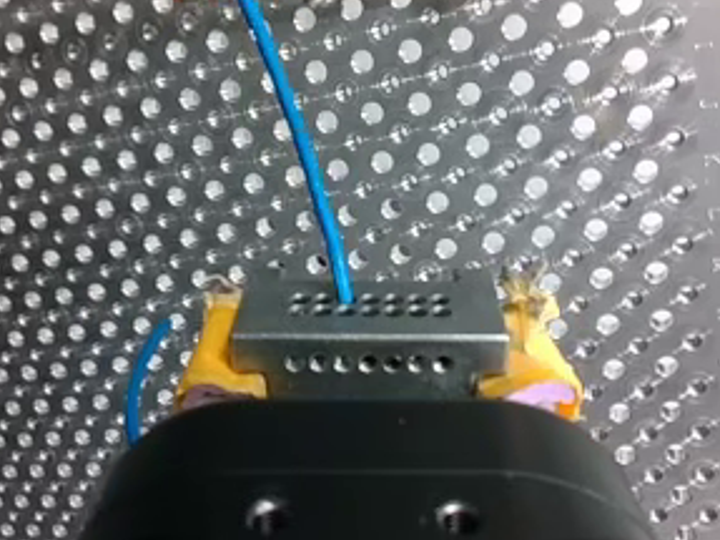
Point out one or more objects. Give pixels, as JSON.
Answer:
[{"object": "blue cable", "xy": [302, 144]}, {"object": "grey metal connector", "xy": [367, 327]}]

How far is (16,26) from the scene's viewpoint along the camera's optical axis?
1.128ft

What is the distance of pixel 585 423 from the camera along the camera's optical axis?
32.3cm

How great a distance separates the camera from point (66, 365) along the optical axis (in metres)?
0.40

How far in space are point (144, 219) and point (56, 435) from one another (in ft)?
0.50

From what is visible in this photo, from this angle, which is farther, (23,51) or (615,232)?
(23,51)

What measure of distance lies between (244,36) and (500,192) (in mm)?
123

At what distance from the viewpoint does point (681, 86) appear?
27.0 cm

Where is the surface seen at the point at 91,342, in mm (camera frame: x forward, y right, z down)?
(392, -139, 38)

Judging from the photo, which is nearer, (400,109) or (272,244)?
(400,109)

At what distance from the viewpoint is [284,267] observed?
0.35 meters

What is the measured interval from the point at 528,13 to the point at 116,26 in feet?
0.57

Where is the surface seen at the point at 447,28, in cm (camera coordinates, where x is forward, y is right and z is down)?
(28.8, 3.4, -9.2)

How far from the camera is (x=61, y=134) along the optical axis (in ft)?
1.17

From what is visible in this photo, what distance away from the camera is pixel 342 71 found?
0.30 metres

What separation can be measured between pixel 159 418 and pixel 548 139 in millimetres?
243

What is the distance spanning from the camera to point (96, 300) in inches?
15.01

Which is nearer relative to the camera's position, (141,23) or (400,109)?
(400,109)
